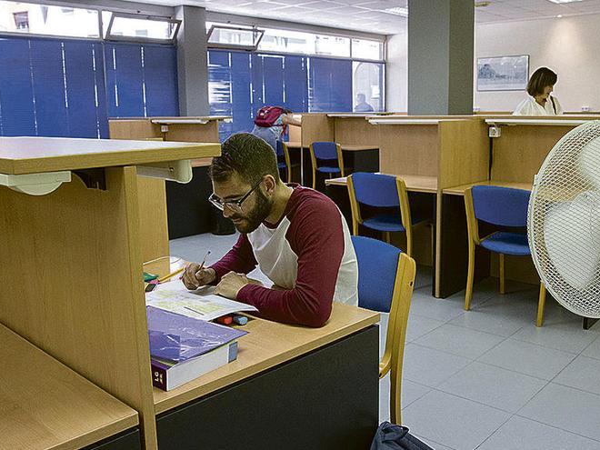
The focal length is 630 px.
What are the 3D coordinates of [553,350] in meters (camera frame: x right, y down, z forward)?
(1.20, 0.59, 2.94)

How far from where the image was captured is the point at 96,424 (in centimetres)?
95

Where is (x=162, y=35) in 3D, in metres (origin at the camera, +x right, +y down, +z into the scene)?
(-1.89, -2.61, 8.63)

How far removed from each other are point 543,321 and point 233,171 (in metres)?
2.42

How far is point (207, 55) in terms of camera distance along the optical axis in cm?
895

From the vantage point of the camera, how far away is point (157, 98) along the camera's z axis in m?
8.65

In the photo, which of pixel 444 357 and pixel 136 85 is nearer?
pixel 444 357

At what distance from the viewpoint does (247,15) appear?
30.6 ft

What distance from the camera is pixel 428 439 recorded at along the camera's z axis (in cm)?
218

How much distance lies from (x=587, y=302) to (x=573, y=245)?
14 cm

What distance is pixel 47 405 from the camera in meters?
1.02

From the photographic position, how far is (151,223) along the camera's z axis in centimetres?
215

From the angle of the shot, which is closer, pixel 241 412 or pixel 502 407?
pixel 241 412

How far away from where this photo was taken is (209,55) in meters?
9.11

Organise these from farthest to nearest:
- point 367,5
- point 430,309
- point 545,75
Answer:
point 367,5, point 545,75, point 430,309

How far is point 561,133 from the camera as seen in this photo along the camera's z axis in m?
3.83

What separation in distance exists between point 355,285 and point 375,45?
10.9 meters

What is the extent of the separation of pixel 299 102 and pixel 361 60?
1896mm

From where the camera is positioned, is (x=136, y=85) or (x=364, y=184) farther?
(x=136, y=85)

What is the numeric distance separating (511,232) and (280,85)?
707 centimetres

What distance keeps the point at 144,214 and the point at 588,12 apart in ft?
30.8

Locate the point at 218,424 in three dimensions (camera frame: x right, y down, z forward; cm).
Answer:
(-14, 35, 110)

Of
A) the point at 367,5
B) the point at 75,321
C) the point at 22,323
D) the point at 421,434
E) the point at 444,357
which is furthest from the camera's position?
the point at 367,5
